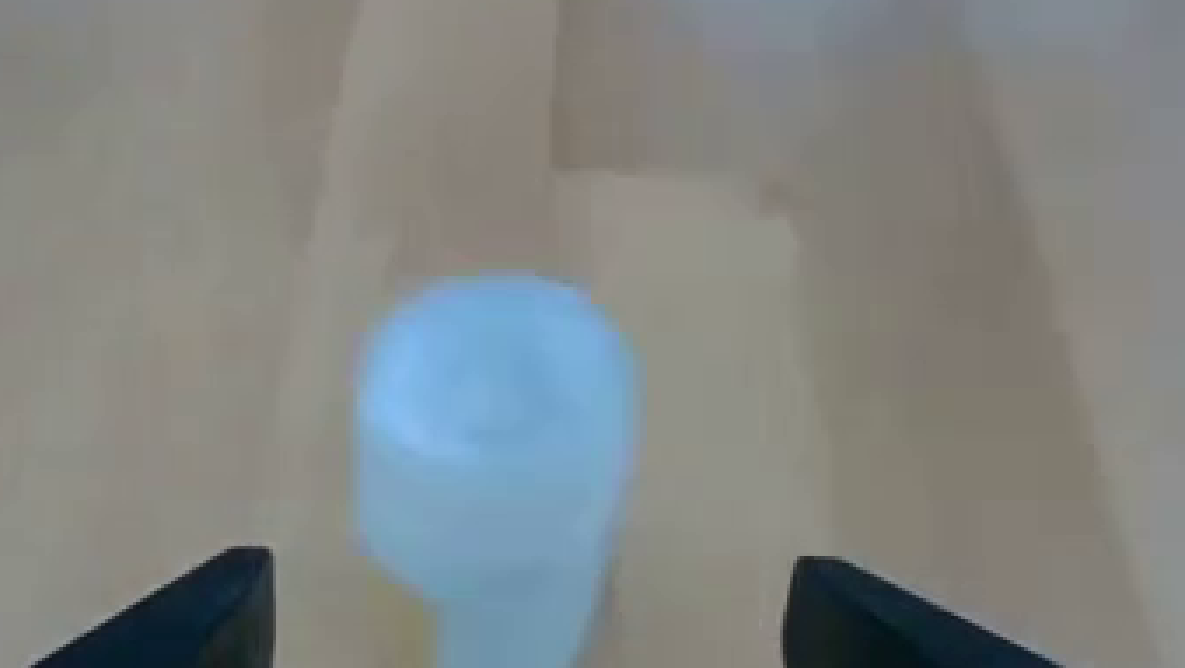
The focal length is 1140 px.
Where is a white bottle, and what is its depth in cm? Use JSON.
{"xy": [494, 484], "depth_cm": 12.2}
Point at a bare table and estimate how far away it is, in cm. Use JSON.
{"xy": [984, 190], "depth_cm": 22.9}
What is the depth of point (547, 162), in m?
0.234
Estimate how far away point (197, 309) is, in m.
0.212
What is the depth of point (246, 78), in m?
0.251
